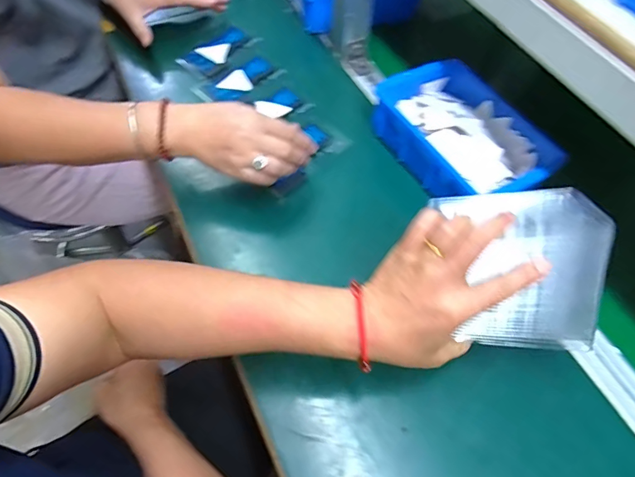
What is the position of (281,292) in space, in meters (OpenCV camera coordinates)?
(-0.029, 0.042, 0.341)

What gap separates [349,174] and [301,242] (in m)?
0.105

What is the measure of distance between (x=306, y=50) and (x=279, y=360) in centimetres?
50.5

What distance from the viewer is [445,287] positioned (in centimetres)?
31.7

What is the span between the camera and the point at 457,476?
36.6cm

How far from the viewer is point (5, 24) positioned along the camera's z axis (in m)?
0.514

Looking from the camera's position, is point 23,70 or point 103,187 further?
point 103,187

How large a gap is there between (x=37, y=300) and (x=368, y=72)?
52.3cm

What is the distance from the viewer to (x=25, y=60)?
1.881ft

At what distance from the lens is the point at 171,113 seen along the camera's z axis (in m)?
0.450

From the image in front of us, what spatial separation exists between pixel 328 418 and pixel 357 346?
0.104 m

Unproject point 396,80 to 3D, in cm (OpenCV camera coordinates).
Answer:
(9.6, -19.3, 53.2)

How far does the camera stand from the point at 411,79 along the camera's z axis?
0.543 m

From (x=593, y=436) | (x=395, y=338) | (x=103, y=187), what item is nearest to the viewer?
(x=395, y=338)

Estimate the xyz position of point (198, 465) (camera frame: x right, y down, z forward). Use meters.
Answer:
(-0.121, 0.231, 0.444)

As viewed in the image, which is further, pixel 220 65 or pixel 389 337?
pixel 220 65

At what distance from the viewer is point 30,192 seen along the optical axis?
0.697 m

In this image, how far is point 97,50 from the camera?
0.637 meters

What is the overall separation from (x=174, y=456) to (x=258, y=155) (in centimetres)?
31.7

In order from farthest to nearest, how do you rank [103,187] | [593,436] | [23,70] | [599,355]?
[103,187]
[23,70]
[599,355]
[593,436]

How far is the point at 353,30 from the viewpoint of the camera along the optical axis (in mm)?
600

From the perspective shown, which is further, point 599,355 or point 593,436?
point 599,355

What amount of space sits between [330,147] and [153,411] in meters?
0.369
